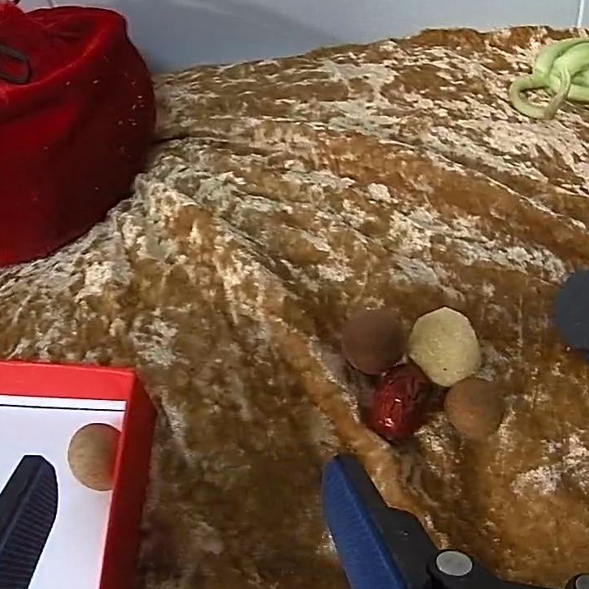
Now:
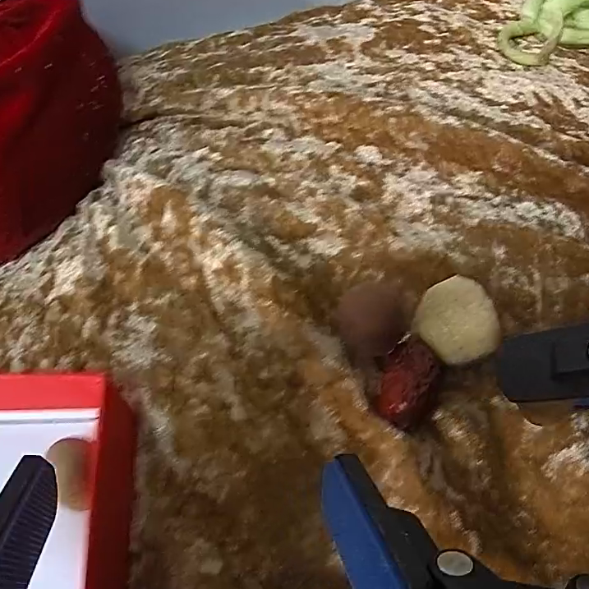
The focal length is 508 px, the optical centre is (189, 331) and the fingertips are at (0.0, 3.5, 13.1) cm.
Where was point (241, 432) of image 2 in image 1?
[248, 431]
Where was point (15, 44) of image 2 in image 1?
[64, 57]
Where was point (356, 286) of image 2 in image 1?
[358, 311]
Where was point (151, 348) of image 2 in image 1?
[171, 351]
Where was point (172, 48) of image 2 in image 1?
[204, 70]
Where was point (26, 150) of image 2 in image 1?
[68, 159]
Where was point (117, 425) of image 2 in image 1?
[140, 416]
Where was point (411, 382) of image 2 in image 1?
[400, 401]
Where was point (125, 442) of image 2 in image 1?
[145, 432]
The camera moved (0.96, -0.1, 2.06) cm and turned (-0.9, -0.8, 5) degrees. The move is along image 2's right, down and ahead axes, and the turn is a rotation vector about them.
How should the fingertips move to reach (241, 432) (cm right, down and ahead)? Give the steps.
In image 1: (248, 431)
Lens distortion: small
With the camera's turn undone = (248, 431) rotated by (0.9, 0.8, -5) degrees = (263, 417)
Parallax in x = 263 − 241 = 22 px
Pixels from centre = 263 − 189 = 74 px
Depth = (focal length × move right − pixels from centre × move ahead) ÷ parallax = (508 × 0.96 − 74 × 2.06) ÷ 22 = (487.68 − 152.44) ÷ 22 = 335.24 ÷ 22 = 15.2 cm
Right of the camera = (x − centre x) × depth ÷ focal length = (241 − 189) × 15.2 ÷ 508 = 1.6 cm
Down from the camera = (y − centre y) × depth ÷ focal length = (432 − 331) × 15.2 ÷ 508 = 3.0 cm
From the fingertips = (right, down, depth) − fingertips = (1.6, 3.0, 15.2) − (0.0, 3.5, 13.1) = (1.6, -0.5, 2.1) cm
Would closing now pinch that exact spot? no
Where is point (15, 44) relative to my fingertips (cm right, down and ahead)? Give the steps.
In image 1: (64, 57)
Lens distortion: too large to triangulate
Depth by eye ≈ 19.3 cm
Right of the camera ≈ -7.8 cm
Down from the camera ≈ -12.9 cm
From the fingertips = (right, down, depth) − fingertips = (-7.8, -12.9, 19.3) − (0.0, 3.5, 13.1) = (-7.8, -16.4, 6.2) cm
Would closing now pinch that exact spot? no
